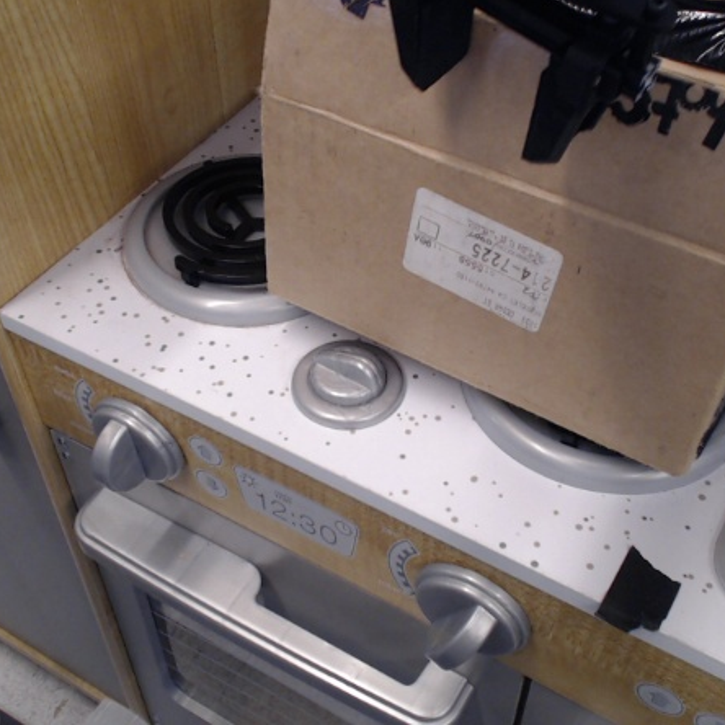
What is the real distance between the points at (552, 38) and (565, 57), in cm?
1.5
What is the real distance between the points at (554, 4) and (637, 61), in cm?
3.3
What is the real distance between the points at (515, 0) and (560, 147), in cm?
4.7
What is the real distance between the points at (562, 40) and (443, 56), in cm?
6.4
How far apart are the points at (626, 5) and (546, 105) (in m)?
0.041
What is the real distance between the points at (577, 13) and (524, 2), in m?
0.016
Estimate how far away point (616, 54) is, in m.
0.282
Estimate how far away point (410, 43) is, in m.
0.326
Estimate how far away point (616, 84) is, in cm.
28.6
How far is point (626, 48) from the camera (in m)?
0.283
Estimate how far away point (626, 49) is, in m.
0.283
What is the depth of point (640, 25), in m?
0.264
